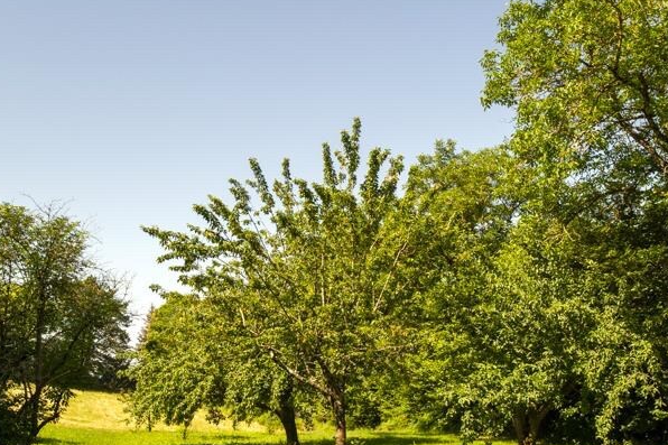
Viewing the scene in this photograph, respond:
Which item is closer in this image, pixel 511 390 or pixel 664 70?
pixel 511 390

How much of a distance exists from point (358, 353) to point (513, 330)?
5.72 m

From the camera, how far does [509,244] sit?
88.4 ft

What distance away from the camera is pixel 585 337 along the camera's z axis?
20.6 m

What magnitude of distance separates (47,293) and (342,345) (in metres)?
8.74

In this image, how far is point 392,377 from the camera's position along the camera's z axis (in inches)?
783

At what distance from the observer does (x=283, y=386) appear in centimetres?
2599

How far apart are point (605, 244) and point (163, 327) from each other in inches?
772

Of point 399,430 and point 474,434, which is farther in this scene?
point 399,430

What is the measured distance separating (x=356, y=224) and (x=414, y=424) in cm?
2851

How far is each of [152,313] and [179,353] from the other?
9317 millimetres

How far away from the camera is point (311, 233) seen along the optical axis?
1973 centimetres

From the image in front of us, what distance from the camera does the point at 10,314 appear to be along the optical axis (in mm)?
15550

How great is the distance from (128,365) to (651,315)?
23.0 metres

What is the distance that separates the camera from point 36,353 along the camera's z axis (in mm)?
15183

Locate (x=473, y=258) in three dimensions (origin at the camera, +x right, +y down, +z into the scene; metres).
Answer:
(5.25, 1.45, 23.05)

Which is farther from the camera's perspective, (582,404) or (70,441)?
(70,441)

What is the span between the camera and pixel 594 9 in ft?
71.5

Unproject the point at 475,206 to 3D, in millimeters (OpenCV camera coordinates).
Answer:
(9969, -932, 43399)

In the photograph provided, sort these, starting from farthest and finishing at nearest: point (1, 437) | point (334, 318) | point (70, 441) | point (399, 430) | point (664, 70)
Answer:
1. point (399, 430)
2. point (70, 441)
3. point (664, 70)
4. point (334, 318)
5. point (1, 437)

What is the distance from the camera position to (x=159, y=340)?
84.5 feet

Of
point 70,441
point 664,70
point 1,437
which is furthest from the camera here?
point 70,441

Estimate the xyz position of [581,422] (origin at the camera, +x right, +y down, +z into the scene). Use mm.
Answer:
(12146, 9946, 29537)
